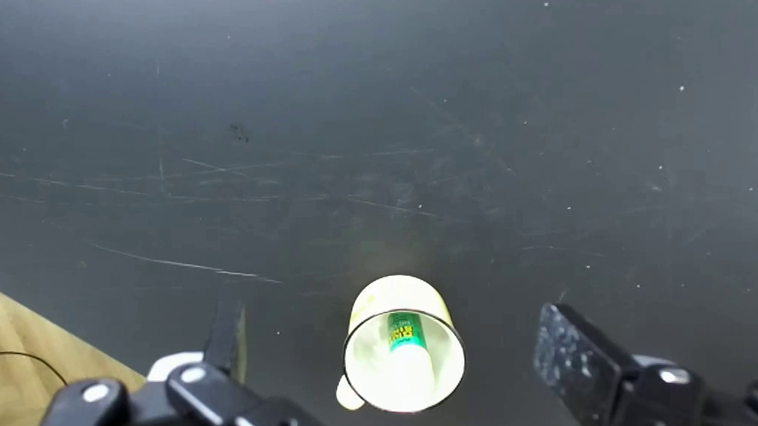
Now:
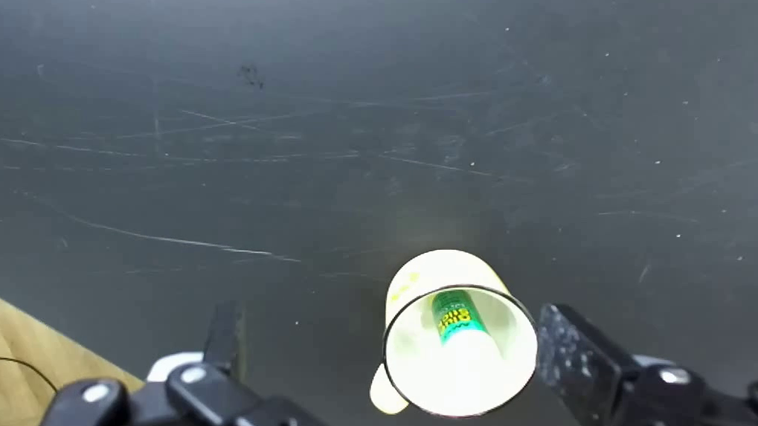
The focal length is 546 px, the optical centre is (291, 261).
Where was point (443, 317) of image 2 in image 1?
[392, 332]
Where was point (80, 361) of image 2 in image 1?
[88, 357]
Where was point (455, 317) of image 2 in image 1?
[400, 333]
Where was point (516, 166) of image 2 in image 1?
[455, 209]
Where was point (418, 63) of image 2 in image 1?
[374, 125]
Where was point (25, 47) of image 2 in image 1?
[53, 106]
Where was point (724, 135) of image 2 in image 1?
[621, 187]
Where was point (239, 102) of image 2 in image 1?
[229, 153]
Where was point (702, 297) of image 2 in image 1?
[609, 317]
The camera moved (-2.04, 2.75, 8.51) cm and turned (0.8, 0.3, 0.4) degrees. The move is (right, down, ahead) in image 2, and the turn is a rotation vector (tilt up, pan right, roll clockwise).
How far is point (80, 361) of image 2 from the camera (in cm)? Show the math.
In image 1: (88, 357)
Lens distortion: small
Corrected for the turn = (88, 357) rotated by (-0.8, -0.3, -0.4) degrees = (85, 367)
Parallax in y = 367 - 361 = 6 px, too small to triangulate
Depth by eye: about 142.2 cm
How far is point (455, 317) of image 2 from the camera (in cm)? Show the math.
In image 1: (400, 333)
Lens distortion: small
Corrected for the turn = (400, 333) rotated by (-0.8, -0.3, -0.4) degrees = (398, 340)
Parallax in x = 398 - 455 = -57 px
Pixels from centre = 398 - 291 = 107 px
Depth = (focal length * move right - pixels from centre * move ahead) / parallax = (546 * (-2.04) - 107 * 8.51) / (-57) = (-1113.84 - 910.57) / (-57) = -2024.41 / (-57) = 35.5 cm
